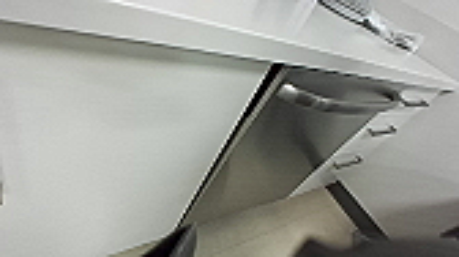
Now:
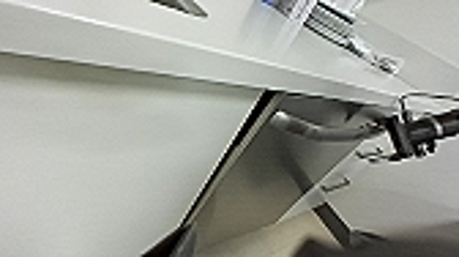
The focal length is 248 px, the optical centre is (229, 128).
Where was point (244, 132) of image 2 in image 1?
[254, 104]
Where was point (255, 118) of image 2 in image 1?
[263, 91]
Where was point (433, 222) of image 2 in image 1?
[445, 200]
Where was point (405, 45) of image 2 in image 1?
[427, 20]
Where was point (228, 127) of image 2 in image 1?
[237, 98]
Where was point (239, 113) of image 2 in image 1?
[249, 86]
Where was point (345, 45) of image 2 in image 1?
[362, 22]
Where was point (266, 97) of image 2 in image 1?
[274, 69]
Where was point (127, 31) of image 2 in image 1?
[152, 10]
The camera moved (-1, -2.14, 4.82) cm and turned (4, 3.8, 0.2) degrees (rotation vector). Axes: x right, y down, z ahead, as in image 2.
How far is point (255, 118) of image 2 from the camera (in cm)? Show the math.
Same point in image 1: (263, 91)
Lens distortion: small
With the camera's turn undone = (263, 91) rotated by (-4, -3.8, -0.2) degrees = (246, 109)
Shift in x = 246 - 255 = -9 px, too small to triangulate
Depth: about 45.0 cm
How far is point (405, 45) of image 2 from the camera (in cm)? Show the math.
Same point in image 1: (427, 20)
Lens distortion: small
With the camera's turn undone = (427, 20) rotated by (-4, -3.8, -0.2) degrees = (396, 44)
Shift in x = 396 - 405 = -9 px, too small to triangulate
Depth: about 120.2 cm
